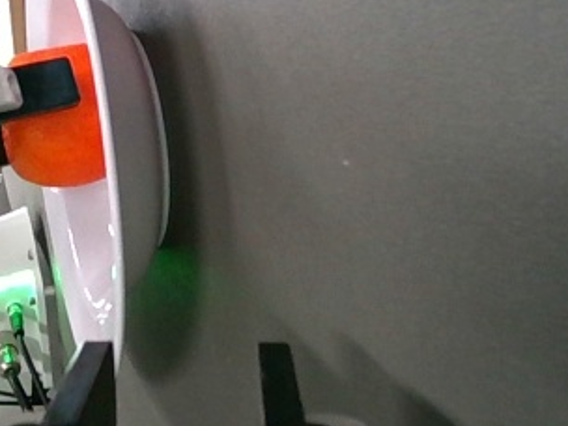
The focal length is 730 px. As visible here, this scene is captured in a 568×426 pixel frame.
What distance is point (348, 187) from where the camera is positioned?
16.8 centimetres

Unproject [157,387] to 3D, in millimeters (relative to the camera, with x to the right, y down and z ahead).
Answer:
(-64, 88, 371)

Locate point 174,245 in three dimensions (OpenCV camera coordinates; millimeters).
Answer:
(-47, 14, 308)

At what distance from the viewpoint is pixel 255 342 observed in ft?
0.775

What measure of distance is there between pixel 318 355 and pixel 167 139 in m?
0.129

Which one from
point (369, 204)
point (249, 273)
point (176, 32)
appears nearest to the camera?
point (369, 204)

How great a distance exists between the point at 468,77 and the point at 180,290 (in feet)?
0.672

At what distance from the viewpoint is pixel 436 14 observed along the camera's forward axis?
0.129 meters

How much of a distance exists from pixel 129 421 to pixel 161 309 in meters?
0.145

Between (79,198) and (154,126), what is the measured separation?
0.136m

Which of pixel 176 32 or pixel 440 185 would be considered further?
pixel 176 32

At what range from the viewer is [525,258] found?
0.121 m

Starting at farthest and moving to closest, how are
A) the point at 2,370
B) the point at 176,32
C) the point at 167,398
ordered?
the point at 2,370, the point at 167,398, the point at 176,32

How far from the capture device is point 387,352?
0.165 m

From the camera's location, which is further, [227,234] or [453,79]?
[227,234]

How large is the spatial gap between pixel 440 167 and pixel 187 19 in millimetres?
142

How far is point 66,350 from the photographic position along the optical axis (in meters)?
0.778

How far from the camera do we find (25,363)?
816 mm

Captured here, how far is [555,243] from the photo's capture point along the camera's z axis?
11.5 cm

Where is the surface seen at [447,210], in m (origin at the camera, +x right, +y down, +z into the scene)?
(0.030, -0.001, 0.137)

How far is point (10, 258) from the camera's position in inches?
31.86

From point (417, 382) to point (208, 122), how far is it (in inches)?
4.89
